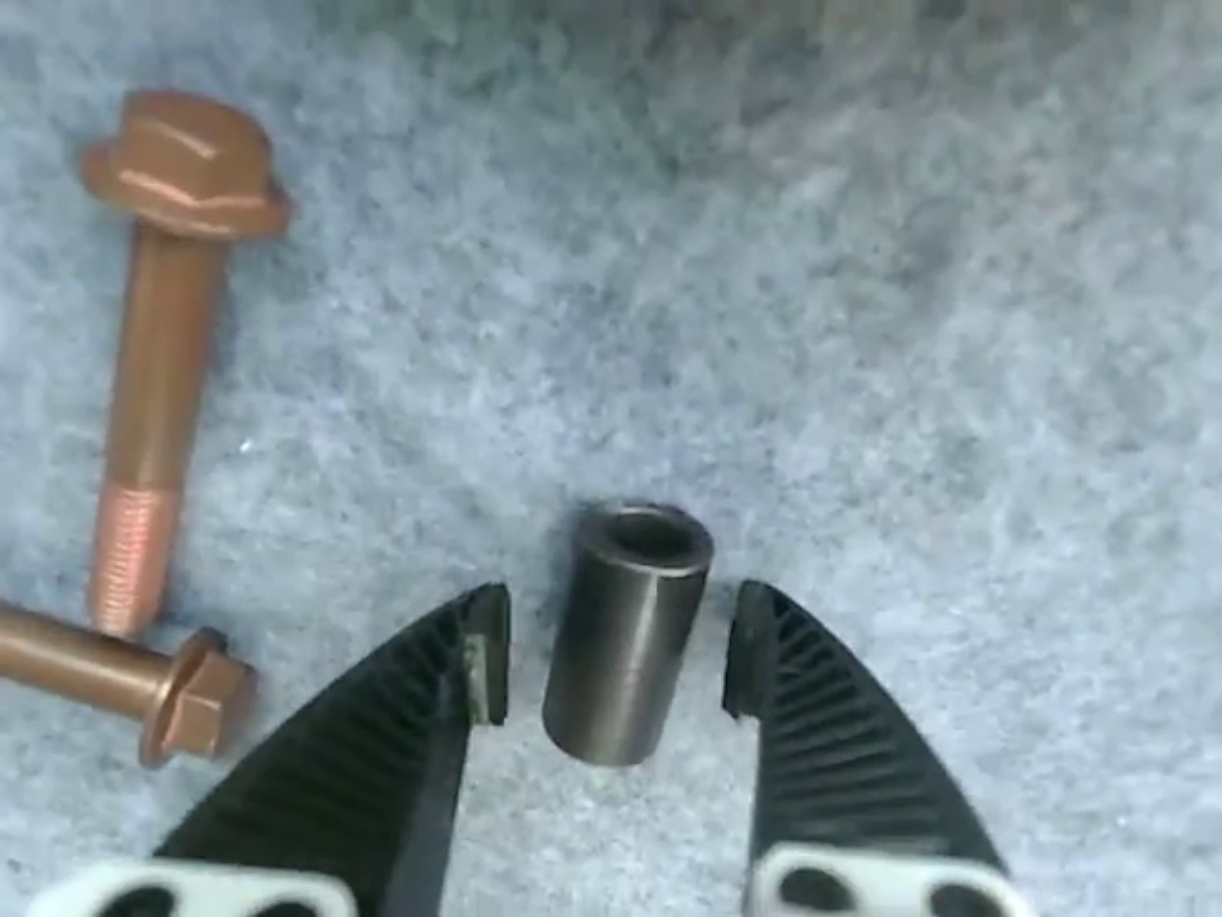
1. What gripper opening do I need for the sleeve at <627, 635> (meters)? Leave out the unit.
0.017
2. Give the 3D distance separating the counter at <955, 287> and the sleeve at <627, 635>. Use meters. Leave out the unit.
0.058
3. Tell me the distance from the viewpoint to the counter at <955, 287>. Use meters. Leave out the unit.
0.104
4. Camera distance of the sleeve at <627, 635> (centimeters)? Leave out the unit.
10.6
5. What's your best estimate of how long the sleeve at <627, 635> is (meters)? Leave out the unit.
0.035
